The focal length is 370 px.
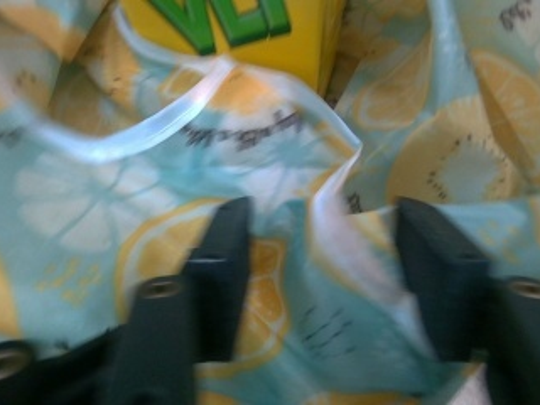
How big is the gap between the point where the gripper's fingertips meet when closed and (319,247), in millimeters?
22

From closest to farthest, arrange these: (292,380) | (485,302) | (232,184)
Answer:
(485,302) → (292,380) → (232,184)

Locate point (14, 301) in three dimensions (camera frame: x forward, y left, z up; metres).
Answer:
(0.100, 0.067, -0.026)

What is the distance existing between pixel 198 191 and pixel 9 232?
2.07 inches

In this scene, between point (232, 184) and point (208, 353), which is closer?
point (208, 353)

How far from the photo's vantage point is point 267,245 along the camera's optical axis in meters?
0.100

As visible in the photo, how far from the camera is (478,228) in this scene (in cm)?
8.8

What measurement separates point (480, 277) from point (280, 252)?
49mm

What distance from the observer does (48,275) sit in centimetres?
10.3

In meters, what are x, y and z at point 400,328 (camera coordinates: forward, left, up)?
(0.082, -0.030, -0.029)

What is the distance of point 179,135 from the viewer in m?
0.116

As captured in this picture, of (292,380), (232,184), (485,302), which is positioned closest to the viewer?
(485,302)

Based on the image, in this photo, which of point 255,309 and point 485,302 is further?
point 255,309

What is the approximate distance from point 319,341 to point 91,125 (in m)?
0.123

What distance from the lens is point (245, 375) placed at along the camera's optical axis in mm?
90

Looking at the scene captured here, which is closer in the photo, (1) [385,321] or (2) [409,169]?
(1) [385,321]

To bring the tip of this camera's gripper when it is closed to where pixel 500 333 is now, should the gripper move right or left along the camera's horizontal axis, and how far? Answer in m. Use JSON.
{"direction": "right", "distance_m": 0.022}

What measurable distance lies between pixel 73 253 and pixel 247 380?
5.9cm

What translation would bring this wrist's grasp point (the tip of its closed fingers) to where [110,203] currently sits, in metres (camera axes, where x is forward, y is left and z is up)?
(0.000, 0.063, 0.006)

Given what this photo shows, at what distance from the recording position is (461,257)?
66mm

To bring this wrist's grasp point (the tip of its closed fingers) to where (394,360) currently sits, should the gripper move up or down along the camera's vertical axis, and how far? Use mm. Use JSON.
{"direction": "down", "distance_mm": 30}

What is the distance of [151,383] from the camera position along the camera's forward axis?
1.82 inches

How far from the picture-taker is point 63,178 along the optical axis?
4.56 inches

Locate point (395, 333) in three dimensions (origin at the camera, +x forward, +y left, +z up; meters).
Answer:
(0.083, -0.029, -0.030)

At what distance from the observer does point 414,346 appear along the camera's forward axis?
0.267 ft

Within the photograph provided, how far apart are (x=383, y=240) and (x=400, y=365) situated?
29 mm

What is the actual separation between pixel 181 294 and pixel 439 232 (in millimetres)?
54
